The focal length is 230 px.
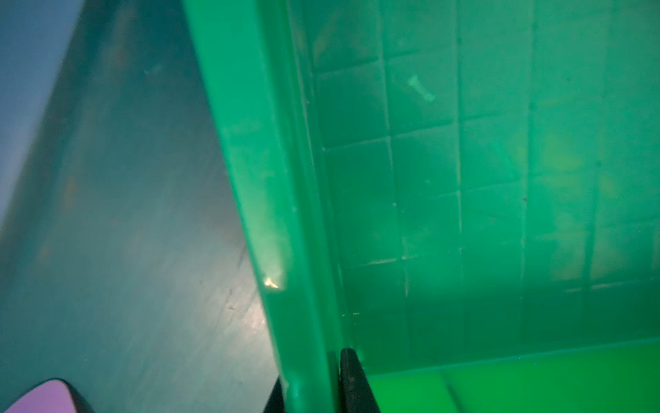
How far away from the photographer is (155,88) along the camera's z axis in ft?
0.329

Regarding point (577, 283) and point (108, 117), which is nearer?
point (108, 117)

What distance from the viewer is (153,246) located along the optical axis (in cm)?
11.8

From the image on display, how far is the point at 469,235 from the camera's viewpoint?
0.130 metres

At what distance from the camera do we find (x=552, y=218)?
12.5cm

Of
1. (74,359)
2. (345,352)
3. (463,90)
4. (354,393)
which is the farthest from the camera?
(74,359)

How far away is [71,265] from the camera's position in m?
0.121

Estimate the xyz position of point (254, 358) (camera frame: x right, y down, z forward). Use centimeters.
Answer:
(-4.0, 7.5, 12.8)

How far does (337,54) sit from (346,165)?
4.8 centimetres

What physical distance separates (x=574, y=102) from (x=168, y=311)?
0.744 feet

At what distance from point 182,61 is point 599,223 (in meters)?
0.220

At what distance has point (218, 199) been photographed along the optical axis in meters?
0.111

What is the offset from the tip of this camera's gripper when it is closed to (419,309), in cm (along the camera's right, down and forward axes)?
(5.6, 0.4, 4.5)

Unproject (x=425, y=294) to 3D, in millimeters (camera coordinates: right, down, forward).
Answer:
(59, 45, 138)

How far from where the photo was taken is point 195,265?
0.389 ft

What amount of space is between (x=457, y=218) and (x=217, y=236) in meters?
0.128

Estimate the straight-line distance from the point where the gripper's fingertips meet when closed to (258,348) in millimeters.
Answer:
53

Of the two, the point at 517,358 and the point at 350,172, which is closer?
the point at 350,172

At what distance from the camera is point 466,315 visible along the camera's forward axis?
14.0 cm

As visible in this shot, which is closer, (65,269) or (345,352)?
(345,352)

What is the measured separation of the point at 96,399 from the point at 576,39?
30.8 centimetres

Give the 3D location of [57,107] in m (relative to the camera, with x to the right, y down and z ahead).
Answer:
(-0.122, -0.045, 0.104)

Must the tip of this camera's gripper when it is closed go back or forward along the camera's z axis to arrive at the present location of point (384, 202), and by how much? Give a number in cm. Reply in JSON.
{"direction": "forward", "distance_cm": 3.1}

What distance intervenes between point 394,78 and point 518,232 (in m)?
0.104

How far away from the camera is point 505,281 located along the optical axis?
13.6 cm

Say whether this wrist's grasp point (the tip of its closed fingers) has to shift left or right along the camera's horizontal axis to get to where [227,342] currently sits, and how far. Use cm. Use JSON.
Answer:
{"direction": "left", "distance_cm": 5.5}

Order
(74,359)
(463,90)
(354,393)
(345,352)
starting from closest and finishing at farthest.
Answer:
(354,393) < (345,352) < (463,90) < (74,359)
